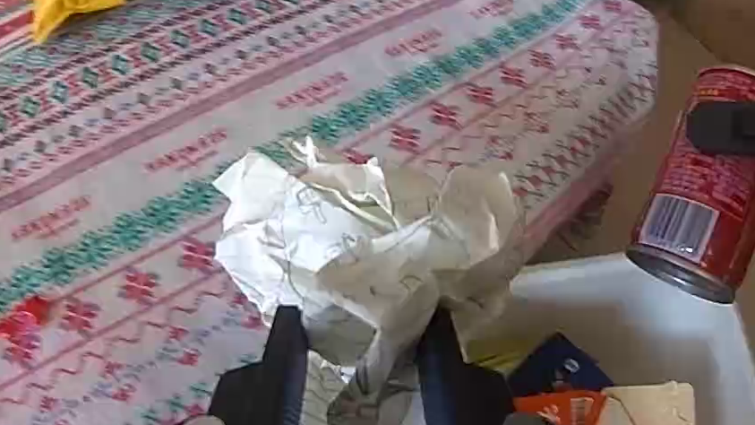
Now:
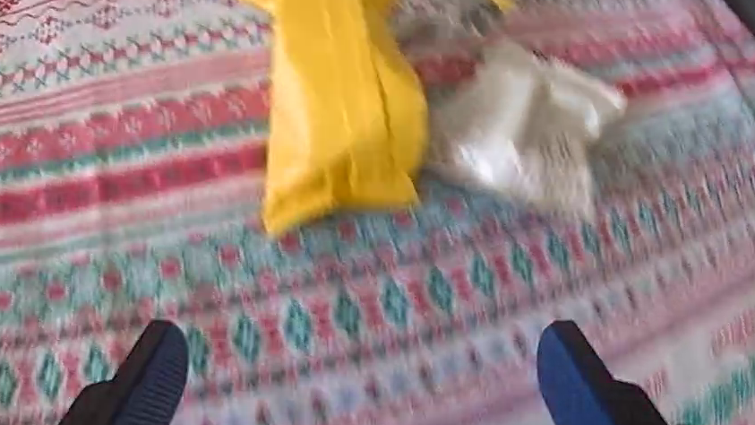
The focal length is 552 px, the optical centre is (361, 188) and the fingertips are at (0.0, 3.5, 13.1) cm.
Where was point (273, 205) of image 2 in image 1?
[38, 29]
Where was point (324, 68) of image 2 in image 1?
out of view
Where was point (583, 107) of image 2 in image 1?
out of view
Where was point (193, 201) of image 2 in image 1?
out of view
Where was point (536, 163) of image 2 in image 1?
out of view
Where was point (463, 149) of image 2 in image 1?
out of view
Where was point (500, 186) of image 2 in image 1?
out of view
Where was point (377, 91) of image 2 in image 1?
out of view
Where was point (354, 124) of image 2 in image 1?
out of view
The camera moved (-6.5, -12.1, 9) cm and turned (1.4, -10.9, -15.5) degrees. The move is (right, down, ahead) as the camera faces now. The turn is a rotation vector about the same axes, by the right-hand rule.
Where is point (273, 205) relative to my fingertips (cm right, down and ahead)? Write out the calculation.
Match in image 1: (38, 29)
Lens distortion: too large to triangulate
Depth by eye ≈ 18.9 cm
Right of the camera = (x − centre x) × depth ÷ focal length = (273 − 361) × 18.9 ÷ 552 = -3.0 cm
Down from the camera = (y − centre y) × depth ÷ focal length = (205 − 188) × 18.9 ÷ 552 = 0.6 cm
From the fingertips = (right, down, depth) − fingertips = (-3.0, 0.6, 18.9) − (0.0, 3.5, 13.1) = (-3.0, -2.9, 5.8) cm
Between the fingers? no
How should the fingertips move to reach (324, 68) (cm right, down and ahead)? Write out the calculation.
Match in image 1: out of view, so can't triangulate
Depth by eye ≈ 18.3 cm
Right of the camera = (x − centre x) × depth ÷ focal length = (324 − 361) × 18.3 ÷ 552 = -1.2 cm
Down from the camera = (y − centre y) × depth ÷ focal length = (68 − 188) × 18.3 ÷ 552 = -4.0 cm
From the fingertips = (right, down, depth) − fingertips = (-1.2, -4.0, 18.3) − (0.0, 3.5, 13.1) = (-1.2, -7.5, 5.2) cm
Between the fingers? no
